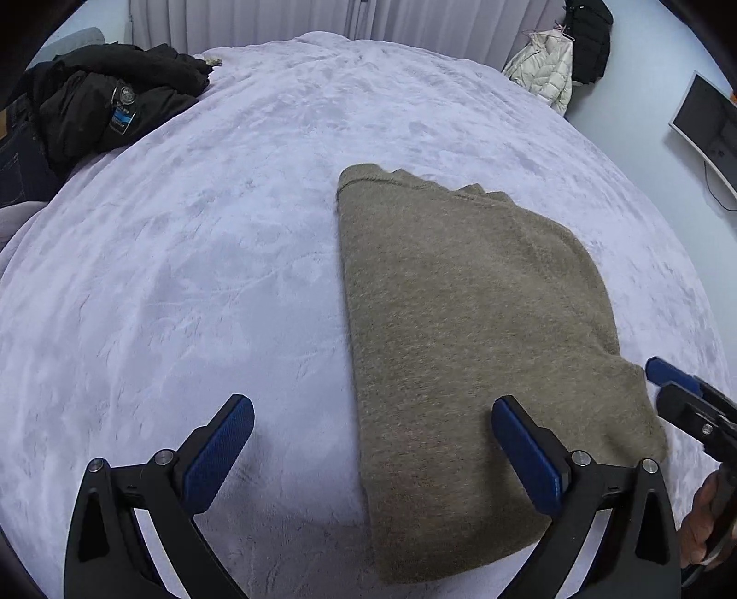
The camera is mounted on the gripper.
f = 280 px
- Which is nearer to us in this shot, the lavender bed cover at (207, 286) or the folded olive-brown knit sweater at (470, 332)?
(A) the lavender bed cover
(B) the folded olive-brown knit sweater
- B
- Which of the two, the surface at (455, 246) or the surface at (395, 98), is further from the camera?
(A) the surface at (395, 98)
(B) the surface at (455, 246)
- A
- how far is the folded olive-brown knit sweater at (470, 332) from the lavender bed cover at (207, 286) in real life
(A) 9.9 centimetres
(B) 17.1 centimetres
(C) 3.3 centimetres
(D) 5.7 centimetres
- B
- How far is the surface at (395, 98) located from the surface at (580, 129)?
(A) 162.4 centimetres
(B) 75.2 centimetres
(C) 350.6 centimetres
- A
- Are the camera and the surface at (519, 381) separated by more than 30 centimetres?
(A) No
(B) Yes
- A
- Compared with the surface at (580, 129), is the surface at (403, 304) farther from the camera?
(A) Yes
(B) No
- B
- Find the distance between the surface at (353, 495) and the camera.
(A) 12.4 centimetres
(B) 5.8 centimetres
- A
